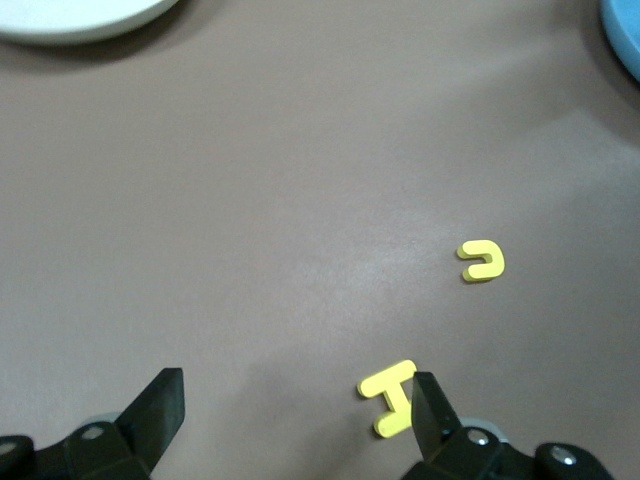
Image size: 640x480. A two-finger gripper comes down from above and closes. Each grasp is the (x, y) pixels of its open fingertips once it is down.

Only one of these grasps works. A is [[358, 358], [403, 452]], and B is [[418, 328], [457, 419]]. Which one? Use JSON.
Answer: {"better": "A", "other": "misses"}

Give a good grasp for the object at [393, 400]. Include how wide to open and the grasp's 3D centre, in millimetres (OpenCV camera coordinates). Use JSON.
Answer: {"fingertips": [[370, 360], [406, 443]], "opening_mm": 44, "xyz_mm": [34, 81, 201]}

